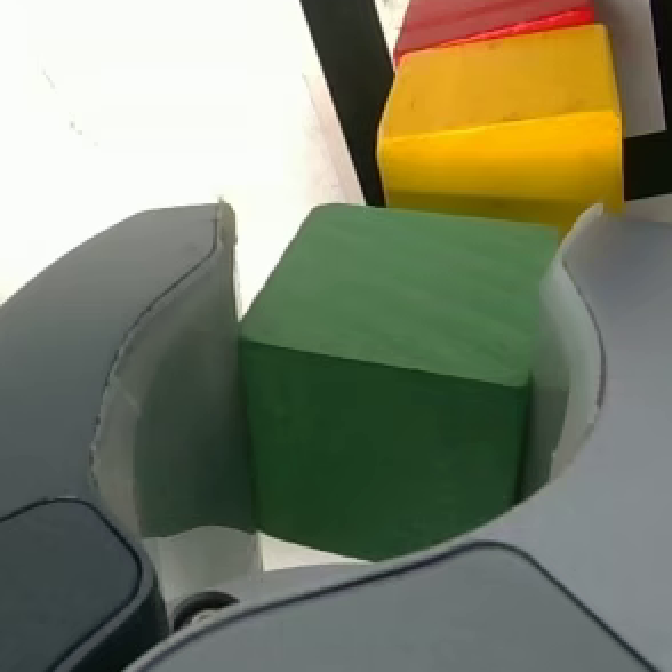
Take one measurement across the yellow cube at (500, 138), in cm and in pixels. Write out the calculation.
Actual size ≈ 4.0 cm
Opposite edges: (377, 157), (619, 121)
Size in pixels = √((619 - 377)² + (157 - 121)²) = 245 px
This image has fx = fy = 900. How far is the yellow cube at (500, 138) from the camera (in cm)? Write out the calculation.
Distance = focal length · actual size / size in pixels = 900 · 4.0 / 245 = 14.7 cm
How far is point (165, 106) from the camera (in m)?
0.253
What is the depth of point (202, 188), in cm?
26.6
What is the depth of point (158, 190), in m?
0.270
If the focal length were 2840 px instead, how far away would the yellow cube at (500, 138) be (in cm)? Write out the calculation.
Distance = focal length · actual size / size in pixels = 2840 · 4.0 / 245 = 46.4 cm
